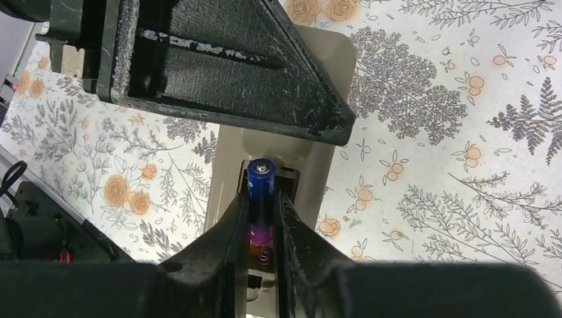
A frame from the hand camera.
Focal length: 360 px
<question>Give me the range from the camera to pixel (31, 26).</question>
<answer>0.544 metres, roughly.</answer>
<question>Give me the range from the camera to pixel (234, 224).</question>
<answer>0.106 metres, roughly.</answer>
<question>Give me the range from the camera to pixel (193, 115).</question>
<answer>0.118 metres, roughly.</answer>
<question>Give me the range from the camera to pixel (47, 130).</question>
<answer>0.479 metres, roughly.</answer>
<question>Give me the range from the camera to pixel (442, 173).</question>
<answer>0.306 metres, roughly.</answer>
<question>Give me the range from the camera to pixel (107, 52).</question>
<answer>0.104 metres, roughly.</answer>
